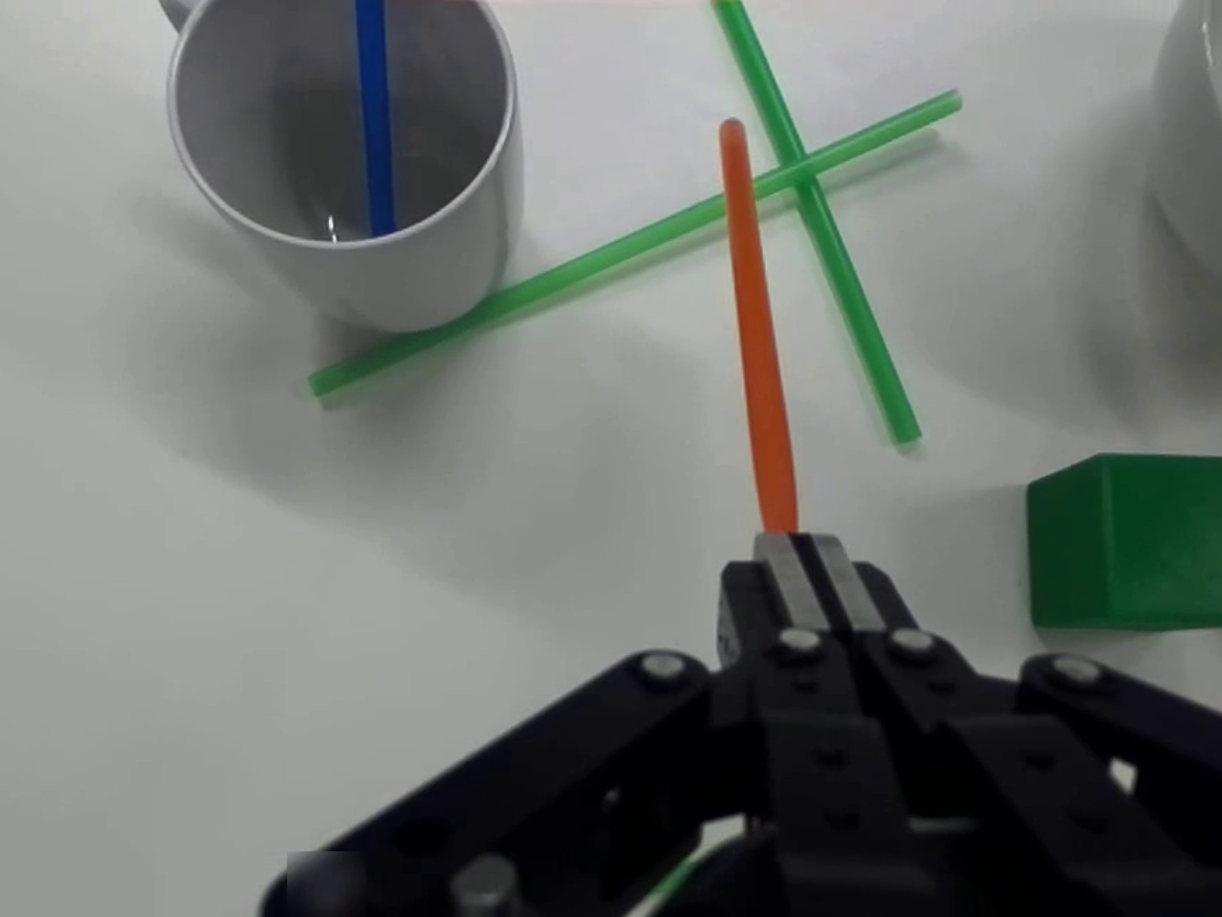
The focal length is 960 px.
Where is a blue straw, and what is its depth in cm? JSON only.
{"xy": [364, 44], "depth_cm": 27.0}
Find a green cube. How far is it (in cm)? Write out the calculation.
Position in the image: (1148, 536)
Endpoints: (1149, 455), (1149, 629)
Size in the image = 629 - 455 = 174 px
True size ≈ 5.1 cm
Depth = focal length * true size / size in the image = 960 * 5.1 / 174 = 28.1 cm
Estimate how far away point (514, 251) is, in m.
0.328
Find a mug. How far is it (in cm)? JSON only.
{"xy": [265, 79], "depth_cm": 29.0}
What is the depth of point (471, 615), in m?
0.325
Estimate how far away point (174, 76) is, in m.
0.253
